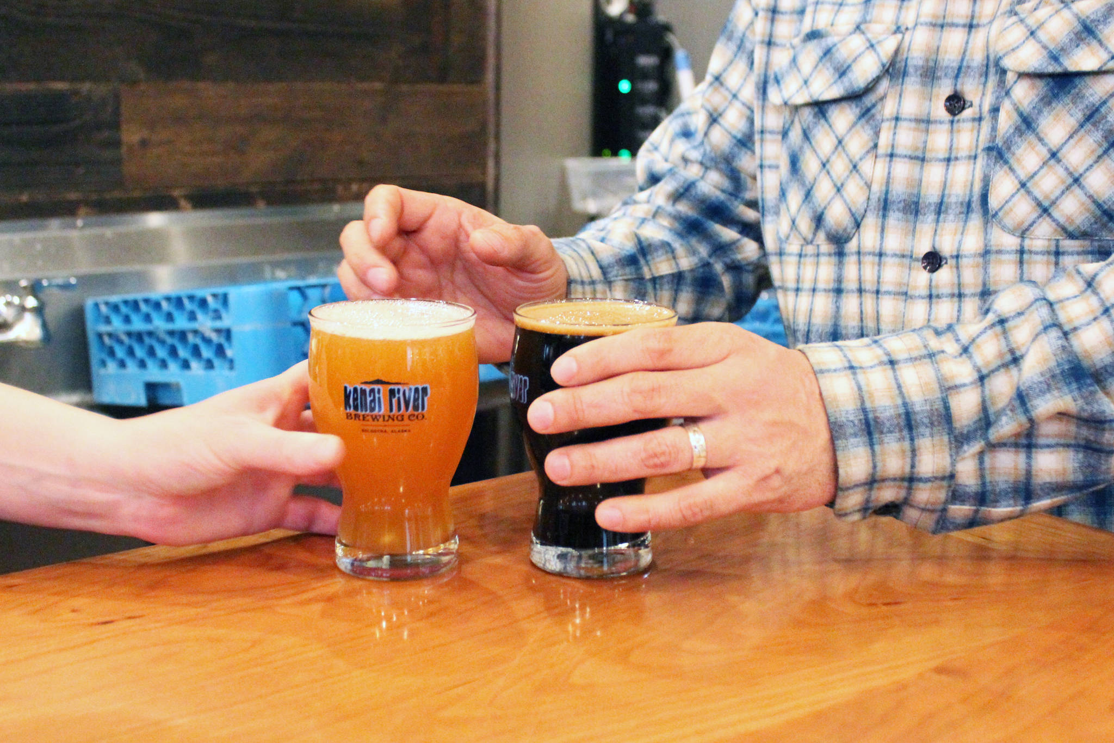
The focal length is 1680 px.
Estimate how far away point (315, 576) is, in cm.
88.8
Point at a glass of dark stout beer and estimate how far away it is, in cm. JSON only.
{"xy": [577, 504], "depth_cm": 90.6}
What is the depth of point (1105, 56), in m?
1.13
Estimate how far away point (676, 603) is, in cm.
86.0
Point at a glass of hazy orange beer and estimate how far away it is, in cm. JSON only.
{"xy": [395, 427], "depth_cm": 87.6}
